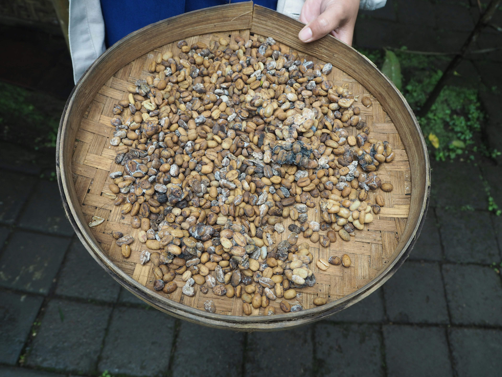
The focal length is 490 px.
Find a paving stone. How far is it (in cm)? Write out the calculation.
Pixel: (416, 294)
Edge pixels: (400, 267), (433, 323)
Span in the image = √((433 − 400)² + (323 − 267)²) = 65 px
True span ≈ 19.0 cm
Depth = focal length × true span ÷ span in the image = 490 × 19.0 ÷ 65 = 143.2 cm
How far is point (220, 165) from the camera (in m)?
1.114
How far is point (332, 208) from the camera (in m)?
1.073
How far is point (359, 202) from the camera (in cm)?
107.4
